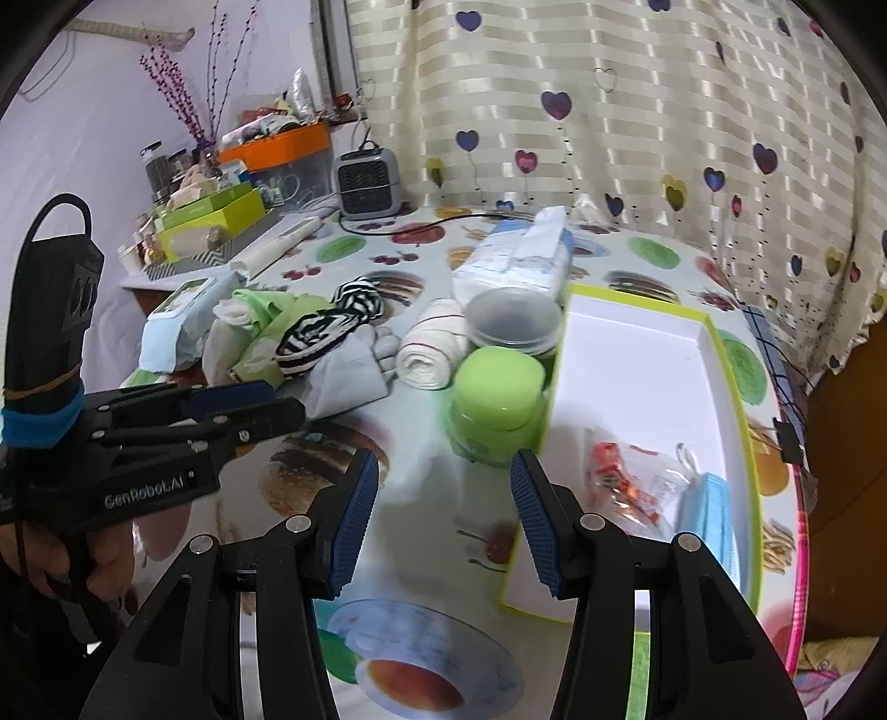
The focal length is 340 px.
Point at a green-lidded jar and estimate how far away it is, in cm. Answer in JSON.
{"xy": [496, 407], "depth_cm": 17.5}
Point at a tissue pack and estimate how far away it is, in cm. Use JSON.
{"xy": [521, 257], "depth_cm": 24.7}
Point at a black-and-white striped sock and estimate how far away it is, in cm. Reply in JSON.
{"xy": [327, 327], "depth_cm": 26.0}
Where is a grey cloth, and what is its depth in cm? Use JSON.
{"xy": [347, 374], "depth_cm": 23.2}
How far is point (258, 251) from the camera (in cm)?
45.4
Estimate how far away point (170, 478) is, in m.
0.09
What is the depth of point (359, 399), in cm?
24.6
